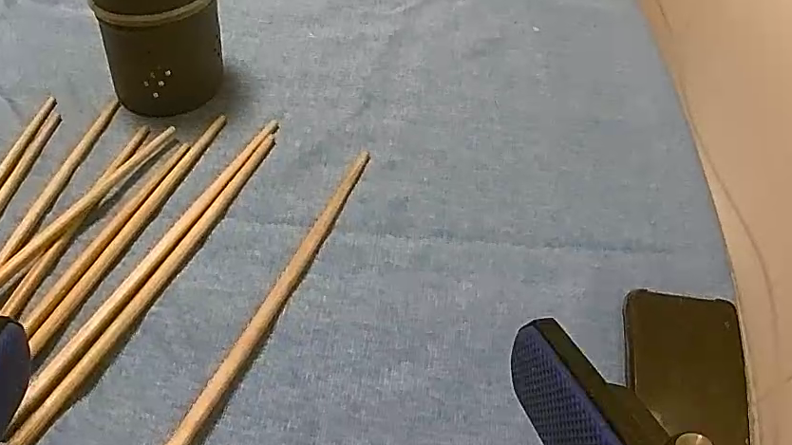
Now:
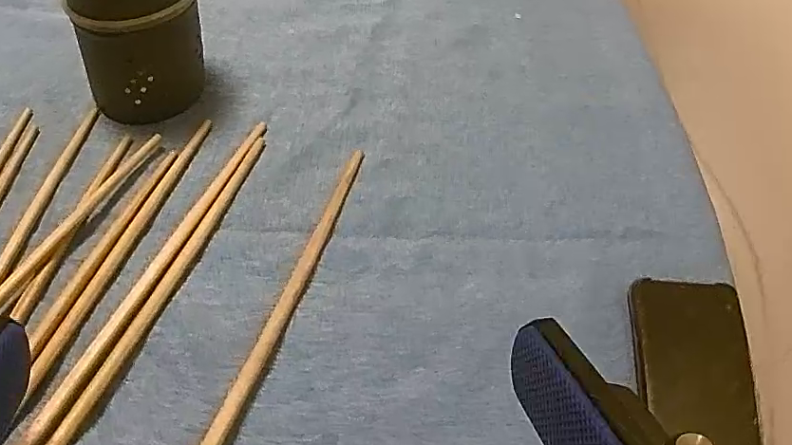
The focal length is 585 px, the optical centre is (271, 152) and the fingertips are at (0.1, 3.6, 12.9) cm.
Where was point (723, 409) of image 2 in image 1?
[721, 419]
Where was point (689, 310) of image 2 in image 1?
[686, 324]
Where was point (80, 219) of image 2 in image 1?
[91, 203]
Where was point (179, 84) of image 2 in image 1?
[196, 80]
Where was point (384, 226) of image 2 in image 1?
[385, 224]
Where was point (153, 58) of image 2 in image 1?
[172, 53]
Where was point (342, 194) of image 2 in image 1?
[344, 192]
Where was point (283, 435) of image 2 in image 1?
[269, 418]
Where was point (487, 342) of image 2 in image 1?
[482, 341]
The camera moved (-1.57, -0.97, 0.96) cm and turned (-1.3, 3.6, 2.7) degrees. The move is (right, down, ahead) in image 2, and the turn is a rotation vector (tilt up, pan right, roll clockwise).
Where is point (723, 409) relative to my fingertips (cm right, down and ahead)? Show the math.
In image 1: (721, 419)
Lens distortion: too large to triangulate
Estimated depth ≈ 20.0 cm
Right of the camera ≈ 22.1 cm
Down from the camera ≈ 12.6 cm
From the fingertips = (right, down, depth) − fingertips = (22.1, 12.6, 20.0) − (0.1, 3.6, 12.9) = (22.0, 9.0, 7.1) cm
If I closed now, would that point be between the fingertips? no
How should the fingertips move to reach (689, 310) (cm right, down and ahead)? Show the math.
In image 1: (686, 324)
Lens distortion: too large to triangulate
Estimated depth ≈ 23.8 cm
Right of the camera ≈ 21.8 cm
Down from the camera ≈ 8.2 cm
From the fingertips = (right, down, depth) − fingertips = (21.8, 8.2, 23.8) − (0.1, 3.6, 12.9) = (21.7, 4.6, 10.9) cm
If I closed now, would that point be between the fingertips? no
